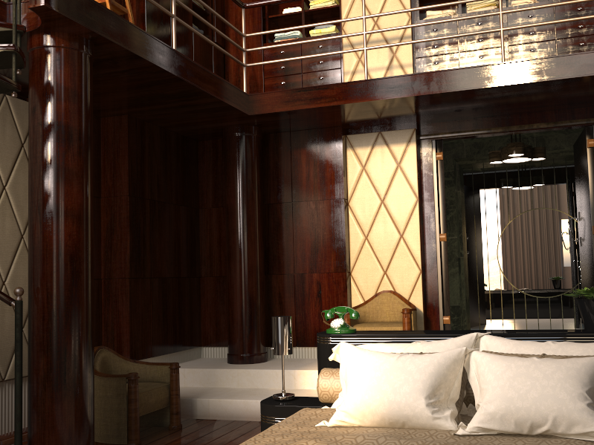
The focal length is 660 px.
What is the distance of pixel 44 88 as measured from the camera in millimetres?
3344

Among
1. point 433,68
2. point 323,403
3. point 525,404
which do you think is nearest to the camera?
point 525,404

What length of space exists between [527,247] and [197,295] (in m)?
3.46

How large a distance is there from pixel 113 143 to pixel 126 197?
0.42 meters

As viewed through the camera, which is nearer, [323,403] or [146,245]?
[323,403]

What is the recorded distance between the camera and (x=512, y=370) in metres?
2.24

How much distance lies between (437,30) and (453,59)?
291mm

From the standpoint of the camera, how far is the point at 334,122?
539cm

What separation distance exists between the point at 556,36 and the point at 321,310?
2.87m

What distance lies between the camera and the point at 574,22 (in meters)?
5.05

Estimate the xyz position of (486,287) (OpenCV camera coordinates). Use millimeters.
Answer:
(2017, 689, 6921)

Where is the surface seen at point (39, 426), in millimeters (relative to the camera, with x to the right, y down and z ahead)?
(-1229, 979, 3206)

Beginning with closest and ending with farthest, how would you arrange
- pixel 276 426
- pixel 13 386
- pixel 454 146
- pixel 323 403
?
1. pixel 276 426
2. pixel 323 403
3. pixel 13 386
4. pixel 454 146

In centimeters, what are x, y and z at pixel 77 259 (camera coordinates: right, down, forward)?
(-108, 18, 332)

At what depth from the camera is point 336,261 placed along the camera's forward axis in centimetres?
543

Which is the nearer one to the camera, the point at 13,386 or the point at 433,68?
the point at 13,386

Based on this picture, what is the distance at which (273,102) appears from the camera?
16.5ft

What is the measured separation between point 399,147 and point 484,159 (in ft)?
5.93

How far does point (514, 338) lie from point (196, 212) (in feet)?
11.7

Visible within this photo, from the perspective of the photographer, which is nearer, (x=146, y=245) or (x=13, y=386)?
(x=13, y=386)

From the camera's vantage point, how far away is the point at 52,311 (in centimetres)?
324

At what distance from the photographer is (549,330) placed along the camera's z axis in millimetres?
2973

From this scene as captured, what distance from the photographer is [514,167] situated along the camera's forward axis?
691cm
